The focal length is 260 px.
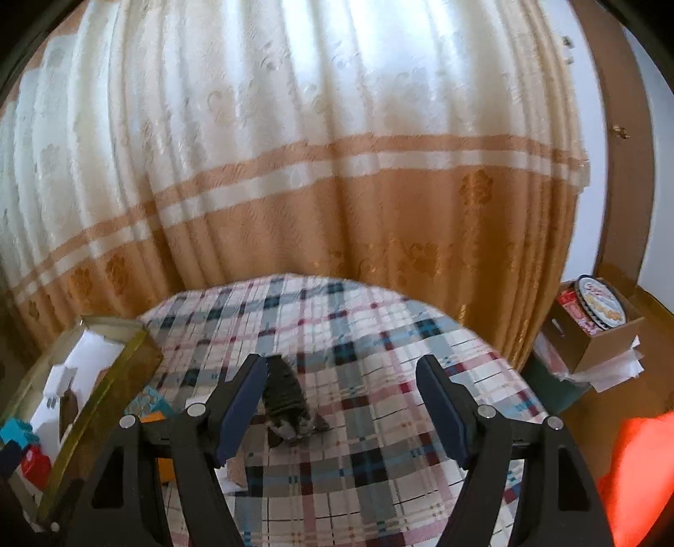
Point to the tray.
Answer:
(105, 379)

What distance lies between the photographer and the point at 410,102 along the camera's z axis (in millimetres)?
359

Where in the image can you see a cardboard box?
(598, 333)

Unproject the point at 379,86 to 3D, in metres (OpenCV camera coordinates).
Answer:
(0.070, -0.364, 0.352)

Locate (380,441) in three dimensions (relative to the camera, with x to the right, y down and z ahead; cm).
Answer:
(2.7, 10.1, 15.0)

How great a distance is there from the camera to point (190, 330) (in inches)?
11.49

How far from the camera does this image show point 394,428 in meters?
0.156

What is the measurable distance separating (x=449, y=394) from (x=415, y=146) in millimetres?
446

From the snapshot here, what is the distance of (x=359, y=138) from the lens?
0.337 m

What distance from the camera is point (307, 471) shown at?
139 mm

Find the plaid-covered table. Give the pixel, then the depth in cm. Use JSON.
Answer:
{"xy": [379, 379], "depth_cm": 19.6}

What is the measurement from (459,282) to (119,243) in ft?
2.595

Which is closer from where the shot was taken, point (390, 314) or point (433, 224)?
point (390, 314)

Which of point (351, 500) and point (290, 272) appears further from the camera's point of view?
point (290, 272)

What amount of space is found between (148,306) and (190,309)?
0.925 feet

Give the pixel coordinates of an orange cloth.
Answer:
(640, 471)

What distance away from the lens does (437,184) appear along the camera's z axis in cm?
42.7

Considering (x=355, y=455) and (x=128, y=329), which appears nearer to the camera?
(x=355, y=455)

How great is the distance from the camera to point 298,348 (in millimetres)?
244

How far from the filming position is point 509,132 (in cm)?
33.5

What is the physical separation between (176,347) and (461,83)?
655mm
